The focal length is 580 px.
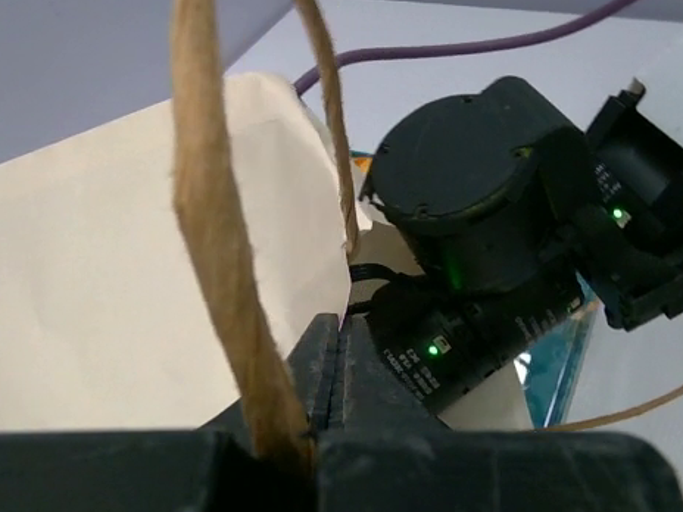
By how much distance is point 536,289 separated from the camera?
0.232 m

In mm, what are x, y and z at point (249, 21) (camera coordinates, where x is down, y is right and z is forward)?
(-328, -128, 812)

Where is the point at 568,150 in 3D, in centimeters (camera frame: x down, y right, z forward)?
(-3.6, 7.8, 19.3)

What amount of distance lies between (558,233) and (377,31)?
0.626m

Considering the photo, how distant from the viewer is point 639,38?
2.101 ft

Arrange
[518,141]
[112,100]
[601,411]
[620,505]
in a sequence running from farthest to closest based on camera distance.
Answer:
1. [112,100]
2. [601,411]
3. [518,141]
4. [620,505]

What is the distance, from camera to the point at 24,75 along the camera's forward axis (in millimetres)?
572

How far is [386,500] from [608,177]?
0.244 m

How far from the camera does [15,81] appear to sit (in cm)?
56.5

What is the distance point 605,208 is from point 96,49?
577 mm

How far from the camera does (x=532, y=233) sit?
208 millimetres

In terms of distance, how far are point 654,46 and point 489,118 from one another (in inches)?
21.74

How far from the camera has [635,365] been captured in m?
0.390

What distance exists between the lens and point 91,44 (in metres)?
0.622

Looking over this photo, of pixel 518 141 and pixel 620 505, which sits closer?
pixel 620 505

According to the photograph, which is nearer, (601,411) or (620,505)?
(620,505)

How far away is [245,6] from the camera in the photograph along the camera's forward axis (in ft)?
2.610

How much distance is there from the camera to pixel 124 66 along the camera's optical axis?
66.2 cm

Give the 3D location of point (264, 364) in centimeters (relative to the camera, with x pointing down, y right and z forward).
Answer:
(1.2, -0.9, 6.5)

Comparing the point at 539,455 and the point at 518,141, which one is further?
the point at 518,141

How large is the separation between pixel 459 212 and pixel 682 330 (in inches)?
12.04

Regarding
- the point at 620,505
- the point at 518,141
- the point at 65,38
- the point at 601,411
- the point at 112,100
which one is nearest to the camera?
the point at 620,505

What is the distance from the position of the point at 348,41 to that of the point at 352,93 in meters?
0.125
